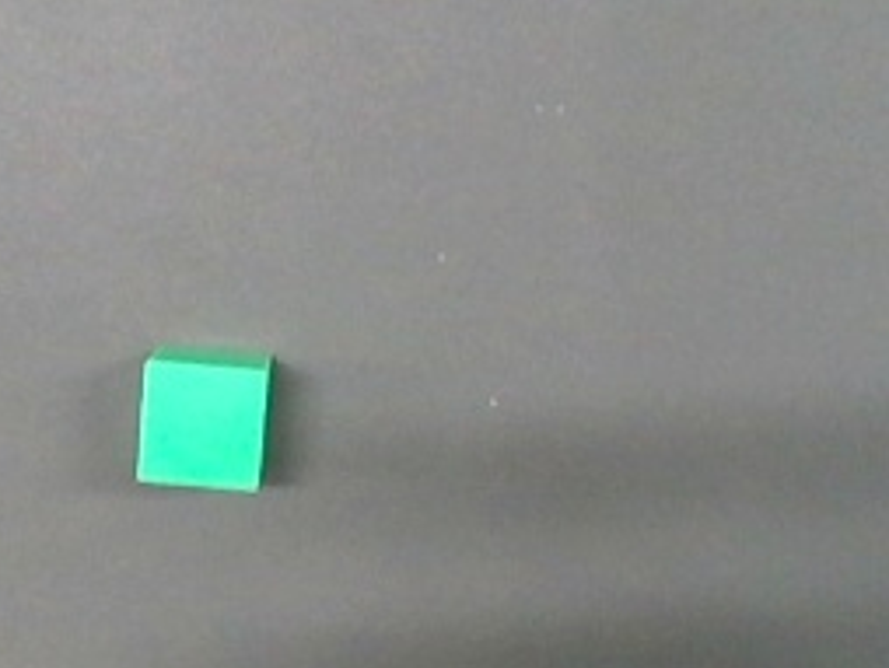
More than 1 in wide: is that true of the green cube at x=204, y=421? (yes/no)
Yes.
